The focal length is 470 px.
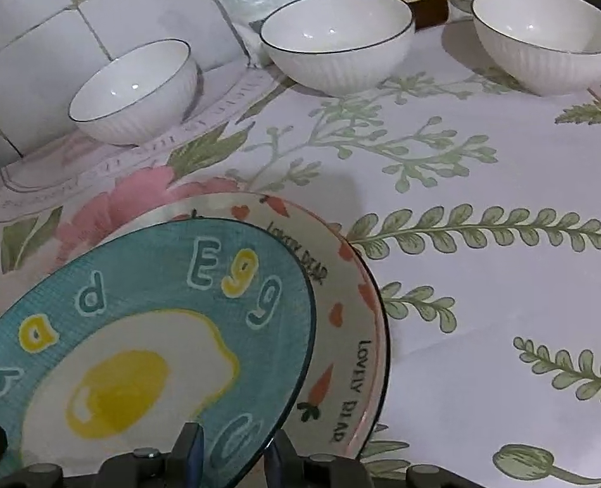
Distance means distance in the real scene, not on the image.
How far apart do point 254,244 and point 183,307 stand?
0.04 metres

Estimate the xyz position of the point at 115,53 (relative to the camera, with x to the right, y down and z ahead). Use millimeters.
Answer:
(-178, -203, 430)

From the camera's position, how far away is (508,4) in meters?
0.33

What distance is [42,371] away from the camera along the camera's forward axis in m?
0.20

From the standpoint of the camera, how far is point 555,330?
216 mm

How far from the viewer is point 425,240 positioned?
0.27 meters

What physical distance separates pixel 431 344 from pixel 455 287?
0.119 ft

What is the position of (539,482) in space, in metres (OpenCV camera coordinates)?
(0.113, 0.099, 0.173)

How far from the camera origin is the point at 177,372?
183mm

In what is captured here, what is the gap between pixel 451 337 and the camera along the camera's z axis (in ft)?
0.75

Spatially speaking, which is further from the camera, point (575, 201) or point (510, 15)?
point (510, 15)

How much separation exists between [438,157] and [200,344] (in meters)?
0.21

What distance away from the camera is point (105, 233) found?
34.6cm

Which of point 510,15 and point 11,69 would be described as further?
point 11,69

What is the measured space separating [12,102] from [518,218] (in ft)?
1.59

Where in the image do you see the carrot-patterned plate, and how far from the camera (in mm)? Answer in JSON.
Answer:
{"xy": [354, 349], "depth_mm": 185}

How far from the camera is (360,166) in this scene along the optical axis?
12.53 inches

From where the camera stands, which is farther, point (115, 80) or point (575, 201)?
point (115, 80)
